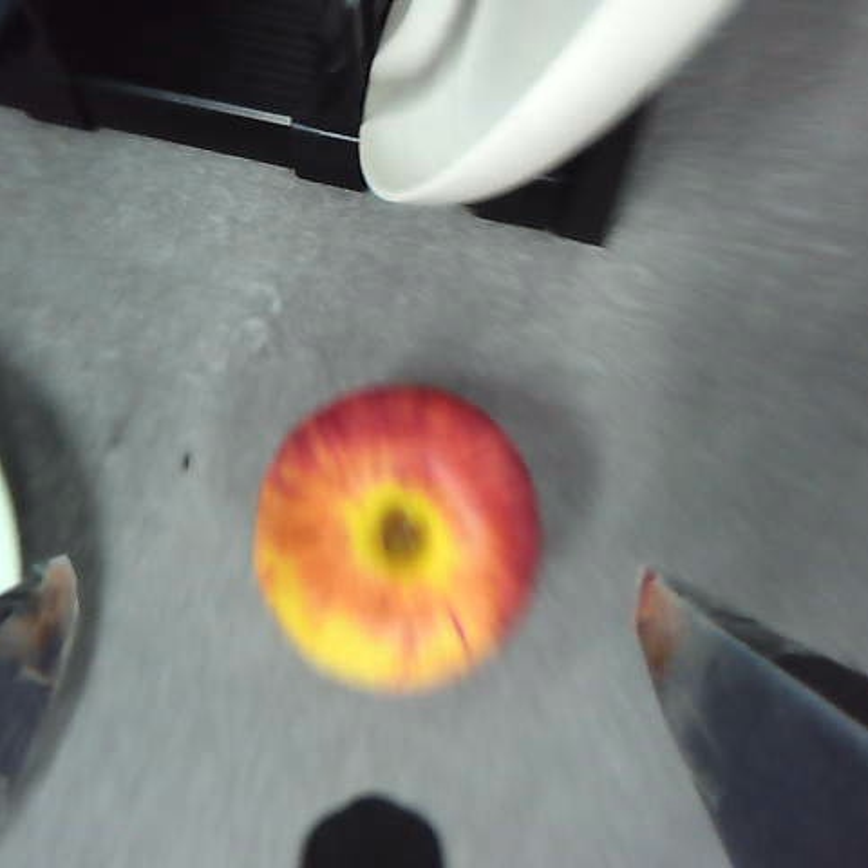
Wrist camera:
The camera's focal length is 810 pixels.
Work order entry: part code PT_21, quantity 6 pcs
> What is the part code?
PT_21
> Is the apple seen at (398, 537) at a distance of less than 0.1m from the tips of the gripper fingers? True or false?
True.
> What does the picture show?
A red and yellow apple sits on a grey surface between the tips of a gripper.
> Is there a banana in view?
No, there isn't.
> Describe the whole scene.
A red and yellow apple rests on a grey surface, with worn gripper tips on either side of it. Behind it are a black object and a smooth, curved white object. Part of something pale shows at the left edge.
